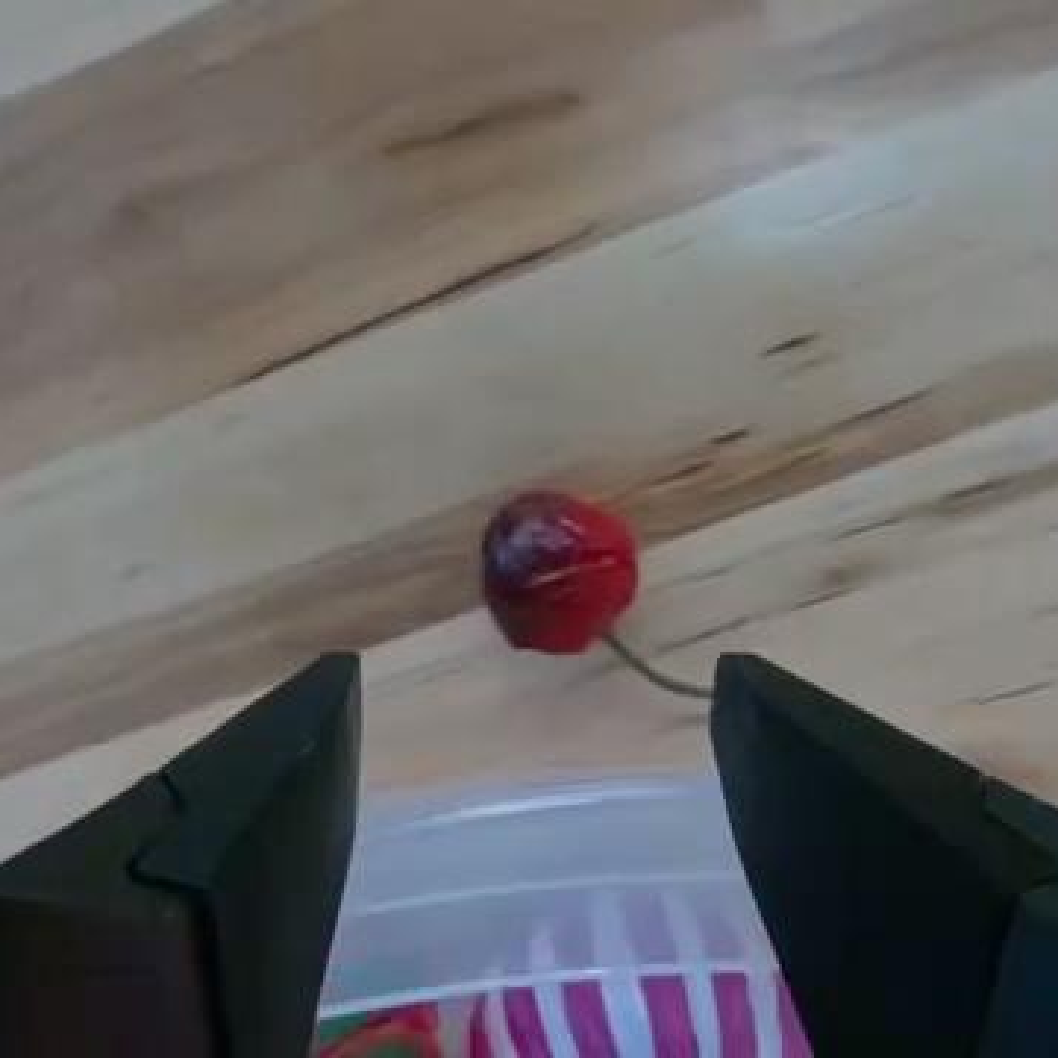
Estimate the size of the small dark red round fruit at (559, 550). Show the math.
Actual size ≈ 2.1 cm
Edge pixels: (559, 495), (559, 653)
Size in the image = 653 - 495 = 158 px
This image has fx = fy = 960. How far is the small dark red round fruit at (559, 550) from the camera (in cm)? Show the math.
Distance from the camera = focal length * actual size / size in the image = 960 * 2.1 / 158 = 12.8 cm
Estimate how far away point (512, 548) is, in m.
0.13
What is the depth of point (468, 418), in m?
0.13
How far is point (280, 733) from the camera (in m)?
0.08
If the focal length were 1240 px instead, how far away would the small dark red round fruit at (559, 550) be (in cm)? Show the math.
Distance from the camera = focal length * actual size / size in the image = 1240 * 2.1 / 158 = 16.5 cm
